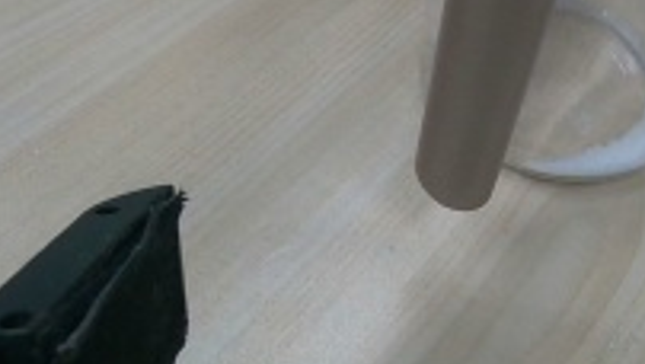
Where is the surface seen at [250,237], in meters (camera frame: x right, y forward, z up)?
(-0.017, 0.171, -0.013)

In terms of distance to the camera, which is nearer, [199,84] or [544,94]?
[544,94]

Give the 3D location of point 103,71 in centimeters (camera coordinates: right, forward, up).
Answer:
(-6.2, 20.5, 3.2)

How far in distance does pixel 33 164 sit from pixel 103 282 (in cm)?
11.9

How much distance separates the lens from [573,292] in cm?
16.0

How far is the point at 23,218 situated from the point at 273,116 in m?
0.067

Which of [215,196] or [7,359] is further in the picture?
[215,196]

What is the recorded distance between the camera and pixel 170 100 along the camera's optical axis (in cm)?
19.8

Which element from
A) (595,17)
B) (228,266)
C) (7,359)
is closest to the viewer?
(7,359)

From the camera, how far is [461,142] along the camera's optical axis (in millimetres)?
132

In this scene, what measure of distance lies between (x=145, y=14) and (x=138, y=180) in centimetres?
6.5

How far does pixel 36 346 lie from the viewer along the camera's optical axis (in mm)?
67

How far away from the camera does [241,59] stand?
0.209 meters

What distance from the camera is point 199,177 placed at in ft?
0.599

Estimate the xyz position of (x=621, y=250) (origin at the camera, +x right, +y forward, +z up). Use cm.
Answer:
(7.4, 16.6, -1.7)

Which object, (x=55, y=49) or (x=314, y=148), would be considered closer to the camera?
(x=314, y=148)

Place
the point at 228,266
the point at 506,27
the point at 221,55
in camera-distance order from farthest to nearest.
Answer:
the point at 221,55, the point at 228,266, the point at 506,27

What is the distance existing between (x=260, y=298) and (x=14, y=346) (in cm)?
9.6

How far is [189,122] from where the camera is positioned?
0.194 m

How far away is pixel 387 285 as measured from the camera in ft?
0.532

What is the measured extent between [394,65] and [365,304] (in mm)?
80

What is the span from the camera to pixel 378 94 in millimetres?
200
